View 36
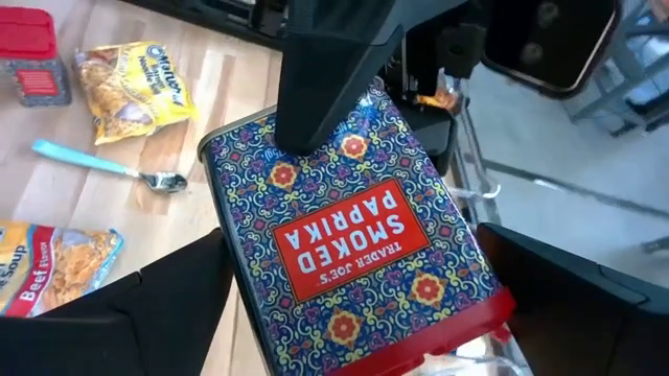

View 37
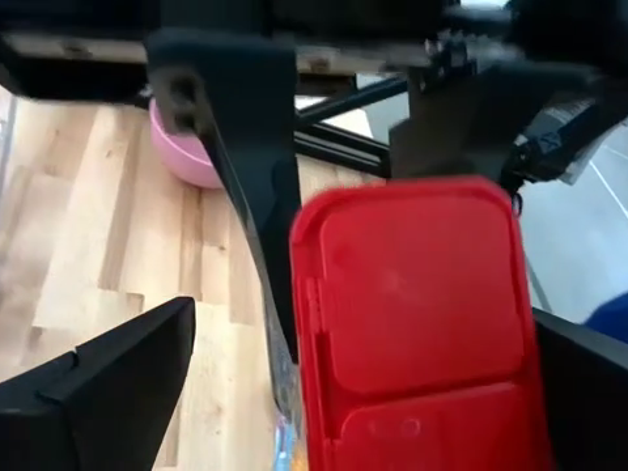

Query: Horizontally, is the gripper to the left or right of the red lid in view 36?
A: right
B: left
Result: A
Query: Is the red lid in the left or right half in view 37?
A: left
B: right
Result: B
